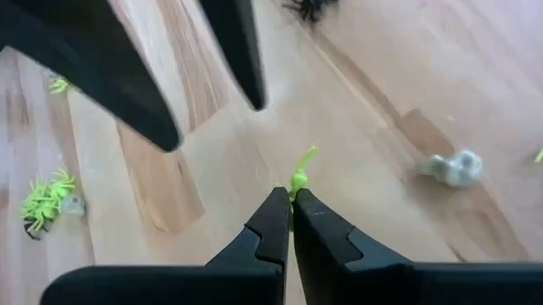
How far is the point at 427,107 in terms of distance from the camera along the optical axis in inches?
4.70

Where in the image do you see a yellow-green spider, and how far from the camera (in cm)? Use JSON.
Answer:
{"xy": [298, 177], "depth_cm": 13.2}

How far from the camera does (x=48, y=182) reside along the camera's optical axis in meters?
0.221

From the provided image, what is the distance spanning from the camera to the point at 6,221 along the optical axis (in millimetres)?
242

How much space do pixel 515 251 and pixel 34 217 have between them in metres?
0.278

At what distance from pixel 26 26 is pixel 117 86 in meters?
0.028

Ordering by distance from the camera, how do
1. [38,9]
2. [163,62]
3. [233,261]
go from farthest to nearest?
1. [163,62]
2. [38,9]
3. [233,261]

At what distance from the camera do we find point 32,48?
0.291 feet

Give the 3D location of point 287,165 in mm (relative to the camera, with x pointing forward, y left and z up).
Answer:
(141, -7, -6)

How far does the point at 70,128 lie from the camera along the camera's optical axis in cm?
23.5

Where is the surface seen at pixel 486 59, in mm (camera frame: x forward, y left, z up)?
(114, -83, 36)

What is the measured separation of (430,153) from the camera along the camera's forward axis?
0.376ft

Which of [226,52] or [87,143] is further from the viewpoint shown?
[87,143]

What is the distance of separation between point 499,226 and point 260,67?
9.5cm

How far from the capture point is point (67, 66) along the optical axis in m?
0.092

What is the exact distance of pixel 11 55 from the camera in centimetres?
33.3

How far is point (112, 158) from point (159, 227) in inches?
2.72

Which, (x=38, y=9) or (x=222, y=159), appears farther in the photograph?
(x=222, y=159)
